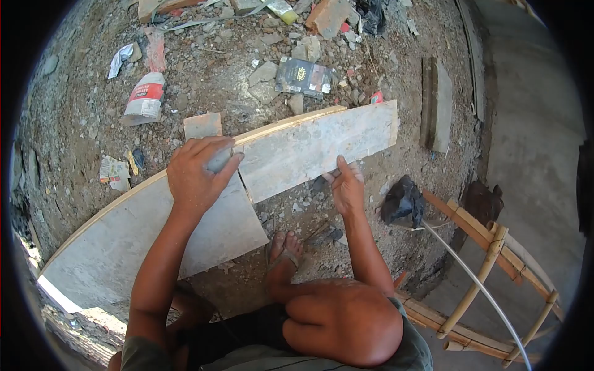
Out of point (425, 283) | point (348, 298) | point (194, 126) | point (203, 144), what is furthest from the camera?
point (425, 283)

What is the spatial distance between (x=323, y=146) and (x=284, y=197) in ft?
0.573

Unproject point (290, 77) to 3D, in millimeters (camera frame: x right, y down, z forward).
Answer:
(-23, -238, 357)

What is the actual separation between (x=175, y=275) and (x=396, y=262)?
992mm

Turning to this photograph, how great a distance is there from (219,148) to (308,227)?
1.202 feet

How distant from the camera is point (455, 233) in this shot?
1356 millimetres

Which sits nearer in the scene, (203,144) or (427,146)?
(203,144)

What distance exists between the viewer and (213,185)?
0.272 metres

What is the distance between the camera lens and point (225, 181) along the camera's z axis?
28.8cm

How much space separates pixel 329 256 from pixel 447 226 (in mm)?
1164

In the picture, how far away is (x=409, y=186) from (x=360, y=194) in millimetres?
334

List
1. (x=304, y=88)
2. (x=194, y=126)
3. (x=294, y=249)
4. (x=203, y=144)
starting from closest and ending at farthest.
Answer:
(x=203, y=144) < (x=194, y=126) < (x=304, y=88) < (x=294, y=249)

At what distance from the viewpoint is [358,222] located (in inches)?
15.75

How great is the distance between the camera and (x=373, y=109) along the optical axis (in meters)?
0.386

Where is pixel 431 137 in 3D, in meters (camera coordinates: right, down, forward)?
(0.533, -0.210, 0.631)

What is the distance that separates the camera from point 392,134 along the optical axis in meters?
0.447

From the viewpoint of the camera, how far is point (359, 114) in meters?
0.376

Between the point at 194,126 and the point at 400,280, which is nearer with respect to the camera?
the point at 194,126

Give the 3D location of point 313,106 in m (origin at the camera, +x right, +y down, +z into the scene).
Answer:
(0.027, -0.193, 0.418)

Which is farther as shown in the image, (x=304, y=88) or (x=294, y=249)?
(x=294, y=249)

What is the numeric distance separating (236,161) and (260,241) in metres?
0.205

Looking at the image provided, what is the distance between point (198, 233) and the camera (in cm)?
34.3

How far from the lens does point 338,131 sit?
378mm
